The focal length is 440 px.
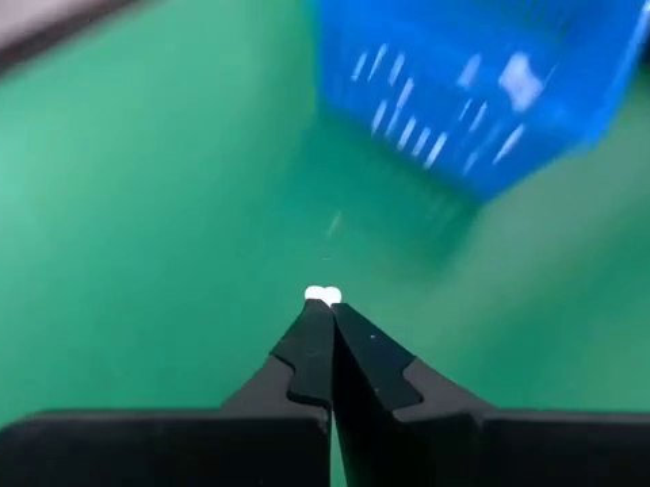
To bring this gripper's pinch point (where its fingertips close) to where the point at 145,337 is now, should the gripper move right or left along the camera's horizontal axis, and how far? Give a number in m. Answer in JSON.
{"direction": "left", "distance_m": 0.064}

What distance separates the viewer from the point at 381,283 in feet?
0.588

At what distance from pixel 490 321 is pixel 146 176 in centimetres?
15.4

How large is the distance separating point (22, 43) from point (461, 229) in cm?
22.5

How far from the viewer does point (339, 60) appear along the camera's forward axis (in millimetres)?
188

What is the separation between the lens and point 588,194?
0.752 ft

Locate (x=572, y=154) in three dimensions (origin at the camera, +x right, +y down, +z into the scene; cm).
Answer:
(13.0, -4.7, 24.2)

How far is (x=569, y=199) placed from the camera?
224mm

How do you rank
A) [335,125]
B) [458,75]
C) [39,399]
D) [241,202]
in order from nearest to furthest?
1. [39,399]
2. [458,75]
3. [241,202]
4. [335,125]

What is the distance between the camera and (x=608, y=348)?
0.186m

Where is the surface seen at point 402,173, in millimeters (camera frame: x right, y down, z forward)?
(36, -33, 211)

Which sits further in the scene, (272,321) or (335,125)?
(335,125)

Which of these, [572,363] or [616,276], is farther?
[616,276]

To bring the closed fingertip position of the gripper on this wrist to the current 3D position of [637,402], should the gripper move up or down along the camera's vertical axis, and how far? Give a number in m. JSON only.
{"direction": "down", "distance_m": 0.042}

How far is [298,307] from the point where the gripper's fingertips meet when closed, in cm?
5.9

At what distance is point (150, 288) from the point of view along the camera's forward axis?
0.158m

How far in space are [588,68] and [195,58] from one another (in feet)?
0.599

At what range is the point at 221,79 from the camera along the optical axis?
0.219 meters

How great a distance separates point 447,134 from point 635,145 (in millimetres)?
138

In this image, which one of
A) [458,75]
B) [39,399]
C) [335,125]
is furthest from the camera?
[335,125]

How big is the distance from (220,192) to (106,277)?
0.057 meters

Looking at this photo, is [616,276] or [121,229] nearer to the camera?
[121,229]

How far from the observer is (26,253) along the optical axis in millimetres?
154

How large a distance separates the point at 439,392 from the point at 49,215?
0.162m

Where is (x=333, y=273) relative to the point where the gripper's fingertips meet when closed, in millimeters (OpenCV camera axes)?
(1, -6, 67)

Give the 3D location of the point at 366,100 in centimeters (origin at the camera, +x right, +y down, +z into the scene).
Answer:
(1.8, -6.4, 19.9)

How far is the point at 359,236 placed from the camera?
18.9 centimetres
